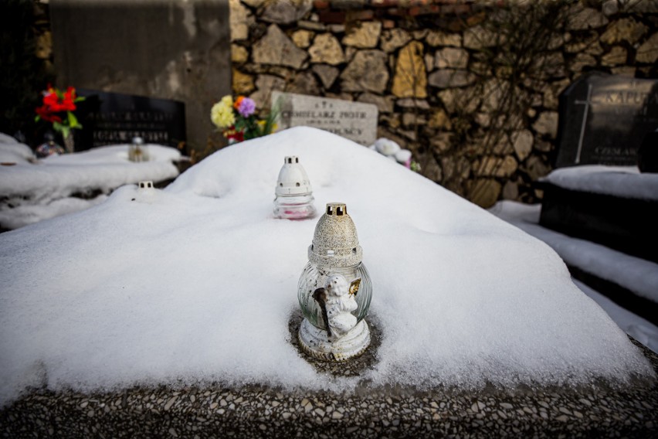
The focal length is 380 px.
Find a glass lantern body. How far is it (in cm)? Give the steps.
Position in the image: (318, 281)
Edges: (297, 294), (371, 284)
Size in pixels = sqrt((371 - 297)**2 + (294 - 284)**2) = 75 px
Actual size ~ 11.4 cm
Depth = focal length * actual size / size in pixels = 380 * 11.4 / 75 = 57.8 cm
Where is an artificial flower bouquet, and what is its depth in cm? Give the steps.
Position in the image: (241, 119)
Edges: (210, 110), (275, 129)
Size in pixels = sqrt((275 - 210)**2 + (129 - 110)**2) = 68 px
Actual size ~ 31.3 cm
Depth = focal length * actual size / size in pixels = 380 * 31.3 / 68 = 174.9 cm
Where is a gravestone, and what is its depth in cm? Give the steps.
Position in the image: (128, 120)
Edges: (79, 118), (184, 121)
Size in pixels = sqrt((184 - 79)**2 + (121 - 118)**2) = 105 px
Actual size ~ 64.0 cm
Depth = focal length * actual size / size in pixels = 380 * 64.0 / 105 = 231.6 cm
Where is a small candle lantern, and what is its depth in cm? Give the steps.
Position in the image: (334, 290)
Edges: (334, 360), (336, 202)
Size in pixels = sqrt((336 - 334)**2 + (360 - 202)**2) = 158 px
Actual size ~ 23.2 cm
Depth = focal length * actual size / size in pixels = 380 * 23.2 / 158 = 55.8 cm
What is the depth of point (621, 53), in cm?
246.4
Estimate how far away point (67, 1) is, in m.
2.279
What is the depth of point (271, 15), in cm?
236.1
